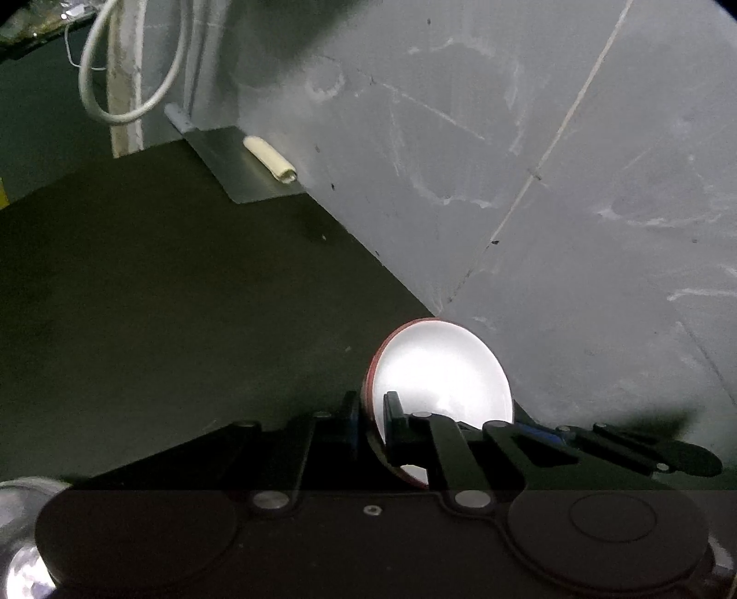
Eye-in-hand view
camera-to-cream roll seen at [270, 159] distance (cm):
33
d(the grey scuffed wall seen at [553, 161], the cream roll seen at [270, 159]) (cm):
28
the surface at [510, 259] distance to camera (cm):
22
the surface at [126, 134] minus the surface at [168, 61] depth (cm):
7
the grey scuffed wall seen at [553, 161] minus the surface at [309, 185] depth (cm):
-17
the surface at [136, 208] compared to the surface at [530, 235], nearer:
surface at [530, 235]
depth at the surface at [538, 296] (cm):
22
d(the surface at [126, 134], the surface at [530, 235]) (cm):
70
